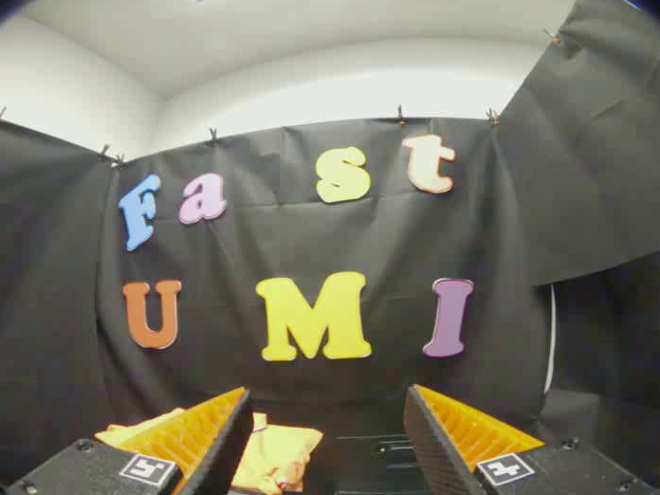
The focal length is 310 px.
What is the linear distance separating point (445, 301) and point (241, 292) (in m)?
0.658

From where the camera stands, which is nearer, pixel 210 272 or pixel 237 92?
pixel 210 272

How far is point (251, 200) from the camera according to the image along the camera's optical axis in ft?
3.478

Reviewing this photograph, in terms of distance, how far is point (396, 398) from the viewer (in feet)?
2.750

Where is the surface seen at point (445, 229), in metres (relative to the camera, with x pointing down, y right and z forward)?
(-0.070, 0.368, 0.932)

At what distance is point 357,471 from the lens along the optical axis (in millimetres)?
498

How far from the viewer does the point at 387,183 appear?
3.292 ft

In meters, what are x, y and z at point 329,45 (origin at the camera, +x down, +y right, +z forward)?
(-1.631, -0.010, 1.674)

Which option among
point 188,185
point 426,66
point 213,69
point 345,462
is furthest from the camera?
point 213,69

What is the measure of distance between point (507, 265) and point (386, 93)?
117.3 cm

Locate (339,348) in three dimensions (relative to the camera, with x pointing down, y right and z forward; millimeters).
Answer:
(355, 27, 895)

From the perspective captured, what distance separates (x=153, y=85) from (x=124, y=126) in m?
0.589

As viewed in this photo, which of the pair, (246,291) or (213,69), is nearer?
(246,291)

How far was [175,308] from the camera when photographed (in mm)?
1019

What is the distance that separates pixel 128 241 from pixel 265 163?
27.78 inches

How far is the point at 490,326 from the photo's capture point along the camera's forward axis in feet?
2.757

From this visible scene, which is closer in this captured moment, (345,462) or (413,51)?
(345,462)

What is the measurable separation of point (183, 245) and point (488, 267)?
1.086 metres

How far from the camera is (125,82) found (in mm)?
1558

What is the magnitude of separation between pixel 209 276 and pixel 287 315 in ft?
1.095

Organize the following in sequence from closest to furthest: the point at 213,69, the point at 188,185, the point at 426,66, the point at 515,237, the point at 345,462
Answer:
1. the point at 345,462
2. the point at 515,237
3. the point at 188,185
4. the point at 426,66
5. the point at 213,69

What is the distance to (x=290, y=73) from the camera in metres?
1.636

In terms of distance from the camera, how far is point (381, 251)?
93.8cm
